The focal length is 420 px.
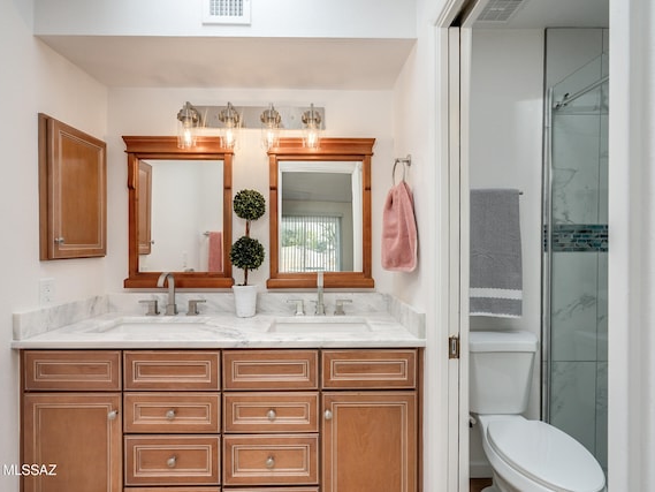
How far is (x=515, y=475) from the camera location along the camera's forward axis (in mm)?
1497

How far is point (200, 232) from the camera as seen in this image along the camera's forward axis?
2388 mm

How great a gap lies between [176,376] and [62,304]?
0.72 metres

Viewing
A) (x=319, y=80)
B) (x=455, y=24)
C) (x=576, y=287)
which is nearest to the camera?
(x=455, y=24)

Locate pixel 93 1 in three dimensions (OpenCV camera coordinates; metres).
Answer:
(-1.01, -1.06, 1.81)

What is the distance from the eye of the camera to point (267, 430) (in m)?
1.77

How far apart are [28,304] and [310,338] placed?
1211 millimetres

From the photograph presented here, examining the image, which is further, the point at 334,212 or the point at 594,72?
the point at 334,212

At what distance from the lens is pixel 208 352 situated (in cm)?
176

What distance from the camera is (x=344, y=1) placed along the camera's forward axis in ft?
6.06

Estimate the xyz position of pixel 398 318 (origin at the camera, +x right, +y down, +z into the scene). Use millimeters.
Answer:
(363, 369, 2134)

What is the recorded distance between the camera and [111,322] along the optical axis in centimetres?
215

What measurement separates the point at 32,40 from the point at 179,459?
1.90 metres

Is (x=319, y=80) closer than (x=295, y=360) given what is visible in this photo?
No

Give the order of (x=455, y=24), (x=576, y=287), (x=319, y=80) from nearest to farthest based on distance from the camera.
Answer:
(x=455, y=24) < (x=576, y=287) < (x=319, y=80)

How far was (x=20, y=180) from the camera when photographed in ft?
5.63

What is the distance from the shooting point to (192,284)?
2.37 metres

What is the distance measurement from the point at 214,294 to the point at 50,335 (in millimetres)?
819

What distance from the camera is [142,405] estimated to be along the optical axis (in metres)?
1.75

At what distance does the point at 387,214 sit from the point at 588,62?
3.62 feet

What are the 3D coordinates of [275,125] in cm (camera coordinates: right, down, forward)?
(-29, -67, 231)

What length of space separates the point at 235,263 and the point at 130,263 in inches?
24.6

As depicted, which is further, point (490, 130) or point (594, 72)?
point (490, 130)
